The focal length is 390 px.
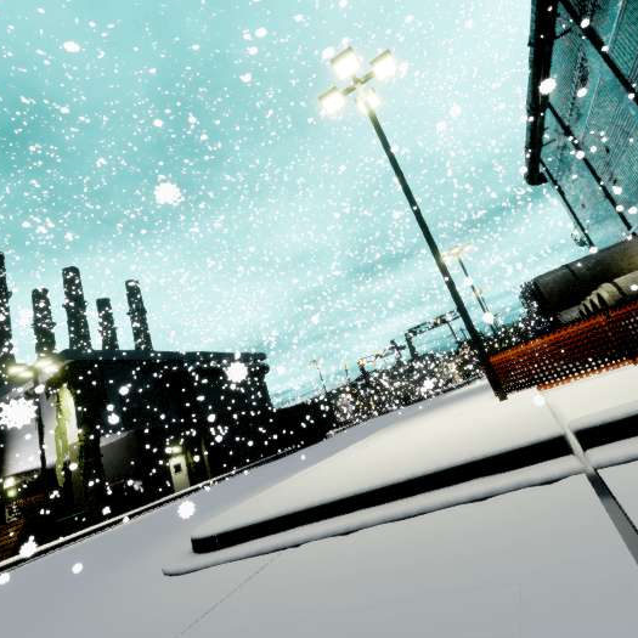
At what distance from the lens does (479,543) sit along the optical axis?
261cm

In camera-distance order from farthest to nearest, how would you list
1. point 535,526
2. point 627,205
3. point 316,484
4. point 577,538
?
point 627,205 → point 316,484 → point 535,526 → point 577,538

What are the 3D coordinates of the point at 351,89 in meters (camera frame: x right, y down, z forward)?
(1.01, -7.00, 11.29)

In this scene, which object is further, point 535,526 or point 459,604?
point 535,526

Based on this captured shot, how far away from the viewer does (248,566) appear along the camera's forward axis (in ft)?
13.7

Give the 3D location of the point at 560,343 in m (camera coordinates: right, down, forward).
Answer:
(5.40, 0.52, 8.46)

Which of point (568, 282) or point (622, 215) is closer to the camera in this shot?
point (568, 282)

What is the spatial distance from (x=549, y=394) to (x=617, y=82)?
15.0 m

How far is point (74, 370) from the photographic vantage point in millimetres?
26469

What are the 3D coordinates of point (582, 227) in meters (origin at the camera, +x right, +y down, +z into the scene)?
(20.11, -6.99, 28.23)

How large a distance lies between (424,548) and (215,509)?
951 cm

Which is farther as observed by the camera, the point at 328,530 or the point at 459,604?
the point at 328,530

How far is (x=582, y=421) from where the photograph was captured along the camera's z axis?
3.54 m

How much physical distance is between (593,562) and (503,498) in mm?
1409

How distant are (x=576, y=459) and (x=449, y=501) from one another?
1.15m

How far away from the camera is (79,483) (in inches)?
971

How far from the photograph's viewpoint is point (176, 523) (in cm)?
1128

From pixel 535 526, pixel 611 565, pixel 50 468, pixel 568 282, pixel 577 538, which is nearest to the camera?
pixel 611 565

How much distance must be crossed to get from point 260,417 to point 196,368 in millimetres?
7464

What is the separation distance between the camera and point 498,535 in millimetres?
2622

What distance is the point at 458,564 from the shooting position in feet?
7.97

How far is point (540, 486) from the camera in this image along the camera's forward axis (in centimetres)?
326

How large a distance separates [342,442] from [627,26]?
21510 mm
